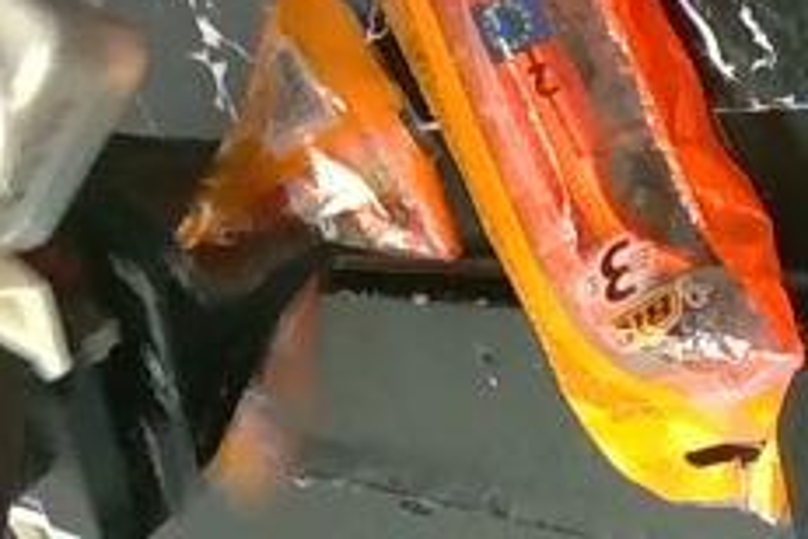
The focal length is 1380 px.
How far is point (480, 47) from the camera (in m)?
0.25
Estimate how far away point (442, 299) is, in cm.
34.0
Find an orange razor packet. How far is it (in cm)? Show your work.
Pixel: (634, 239)
Opposite edges: (447, 138), (677, 35)
Span in pixels = √((677 − 447)² + (138 − 35)²) = 252 px
True span ≈ 4.8 cm
Distance = focal length × true span / span in pixels = 1380 × 4.8 / 252 = 26.3 cm
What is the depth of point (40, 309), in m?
0.24
